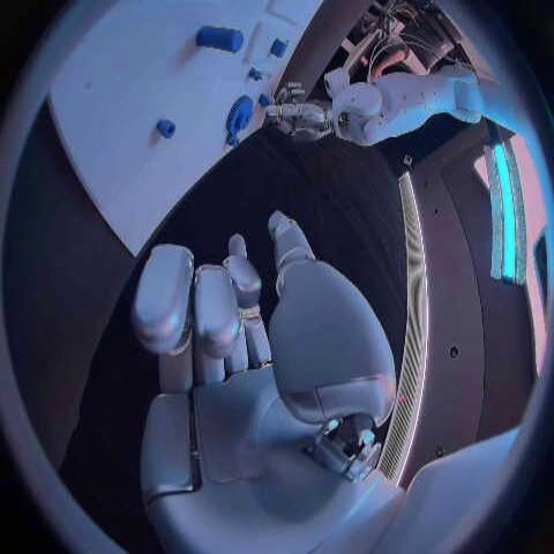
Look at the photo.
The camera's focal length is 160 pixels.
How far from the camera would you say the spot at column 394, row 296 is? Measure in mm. approximately 1048 millimetres
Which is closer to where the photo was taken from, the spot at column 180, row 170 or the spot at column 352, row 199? the spot at column 180, row 170
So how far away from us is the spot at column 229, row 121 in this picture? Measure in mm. approximately 210 millimetres
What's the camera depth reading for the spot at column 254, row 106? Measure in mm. approximately 246 millimetres
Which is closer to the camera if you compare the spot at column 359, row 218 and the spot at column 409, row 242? the spot at column 359, row 218
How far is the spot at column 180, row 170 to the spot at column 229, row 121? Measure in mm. approximately 110 millimetres
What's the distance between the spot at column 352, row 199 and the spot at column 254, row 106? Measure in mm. approximately 1053 millimetres
